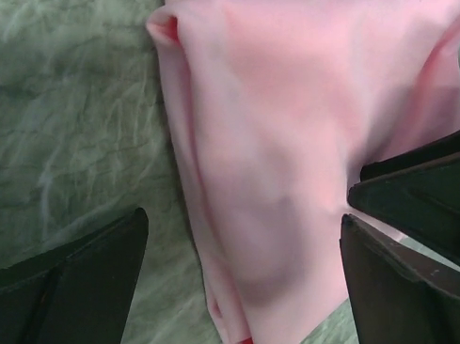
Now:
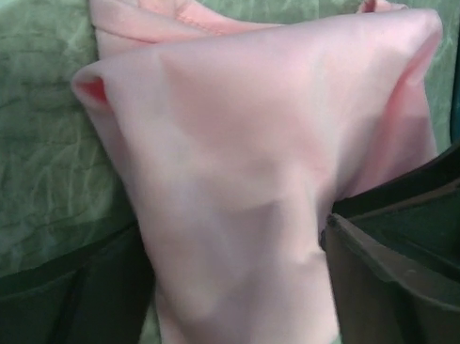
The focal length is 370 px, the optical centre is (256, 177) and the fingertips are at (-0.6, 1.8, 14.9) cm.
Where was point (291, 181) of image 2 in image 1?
[325, 137]
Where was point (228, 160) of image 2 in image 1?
[271, 107]
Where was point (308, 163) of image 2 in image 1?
[342, 121]
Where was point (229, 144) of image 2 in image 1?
[273, 92]
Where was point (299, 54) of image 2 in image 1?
[340, 14]
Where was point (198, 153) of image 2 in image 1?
[247, 97]
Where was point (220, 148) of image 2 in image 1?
[266, 95]
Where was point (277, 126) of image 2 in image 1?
[318, 80]
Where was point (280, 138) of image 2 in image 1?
[318, 94]
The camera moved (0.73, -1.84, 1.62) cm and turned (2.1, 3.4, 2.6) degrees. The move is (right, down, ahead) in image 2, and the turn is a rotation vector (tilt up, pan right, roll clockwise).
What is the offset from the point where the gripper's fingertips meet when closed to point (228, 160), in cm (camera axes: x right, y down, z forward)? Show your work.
Same point in image 1: (271, 107)
Lens distortion: small
Without the rotation = (271, 107) rotated by (-2.1, -3.4, -2.6) degrees = (246, 121)
Parallax in y = 121 − 160 = -39 px
Pixels from centre = 121 − 177 = -56 px
Depth = (focal length × move down − pixels from centre × move ahead) / parallax = (370 × (-1.84) − (-56) × 1.62) / (-39) = (-680.8 − (-90.72)) / (-39) = -590.08 / (-39) = 15.1 cm
Right of the camera = (x − centre x) × depth / focal length = (228 − 256) × 15.1 / 370 = -1.1 cm
Down from the camera = (y − centre y) × depth / focal length = (160 − 177) × 15.1 / 370 = -0.7 cm
From the fingertips = (right, down, depth) − fingertips = (-1.1, -0.7, 15.1) − (-0.6, 1.8, 14.9) = (-0.5, -2.5, 0.2) cm
Would the fingertips close on that exact spot? no
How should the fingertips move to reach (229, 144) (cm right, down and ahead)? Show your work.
Same point in image 1: (273, 92)
Lens distortion: small
Without the rotation = (273, 92) rotated by (-2.1, -3.4, -2.6) degrees = (247, 106)
Parallax in y = 106 − 144 = -38 px
Pixels from centre = 106 − 177 = -71 px
Depth = (focal length × move down − pixels from centre × move ahead) / parallax = (370 × (-1.84) − (-71) × 1.62) / (-38) = (-680.8 − (-115.02)) / (-38) = -565.78 / (-38) = 14.9 cm
Right of the camera = (x − centre x) × depth / focal length = (229 − 256) × 14.9 / 370 = -1.1 cm
Down from the camera = (y − centre y) × depth / focal length = (144 − 177) × 14.9 / 370 = -1.3 cm
From the fingertips = (right, down, depth) − fingertips = (-1.1, -1.3, 14.9) − (-0.6, 1.8, 14.9) = (-0.5, -3.1, 0.0) cm
Would the fingertips close on that exact spot? no
